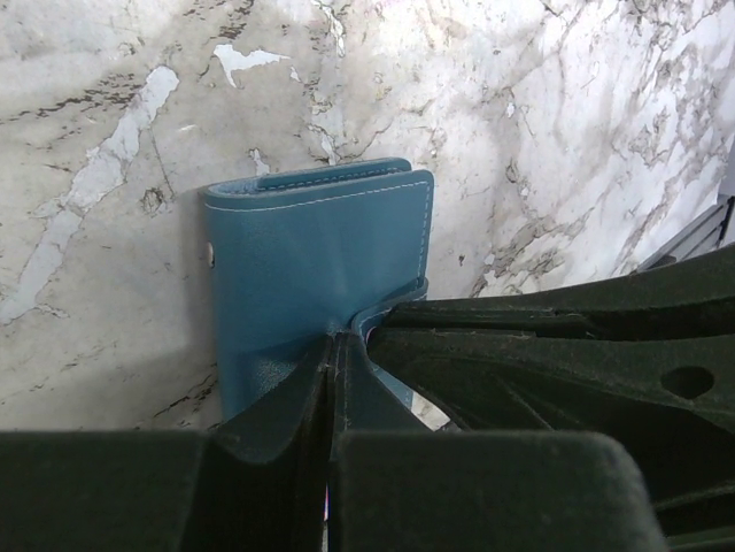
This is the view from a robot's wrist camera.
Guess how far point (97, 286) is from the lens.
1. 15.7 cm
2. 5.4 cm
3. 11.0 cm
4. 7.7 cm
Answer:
3. 11.0 cm
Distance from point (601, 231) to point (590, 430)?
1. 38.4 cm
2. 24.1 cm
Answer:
2. 24.1 cm
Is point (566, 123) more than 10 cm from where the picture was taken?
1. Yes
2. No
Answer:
1. Yes
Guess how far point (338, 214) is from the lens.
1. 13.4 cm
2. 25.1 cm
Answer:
1. 13.4 cm
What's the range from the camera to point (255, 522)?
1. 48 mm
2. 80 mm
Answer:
1. 48 mm
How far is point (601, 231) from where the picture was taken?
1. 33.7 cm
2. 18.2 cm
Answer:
1. 33.7 cm
